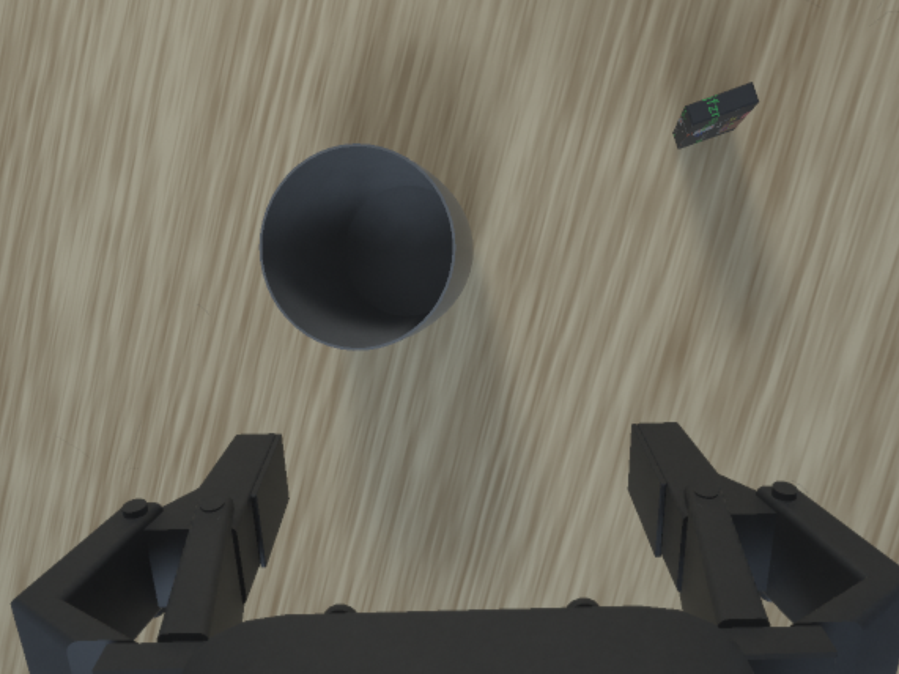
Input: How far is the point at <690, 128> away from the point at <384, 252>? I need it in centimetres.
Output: 16.2
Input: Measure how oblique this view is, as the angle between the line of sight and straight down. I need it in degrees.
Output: 14
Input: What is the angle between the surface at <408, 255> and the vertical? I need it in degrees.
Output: 90
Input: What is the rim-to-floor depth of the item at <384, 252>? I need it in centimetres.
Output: 7.9
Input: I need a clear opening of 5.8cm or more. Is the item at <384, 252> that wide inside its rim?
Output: yes
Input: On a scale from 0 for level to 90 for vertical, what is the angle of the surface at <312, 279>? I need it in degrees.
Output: 84
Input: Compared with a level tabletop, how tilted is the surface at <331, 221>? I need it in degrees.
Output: 80
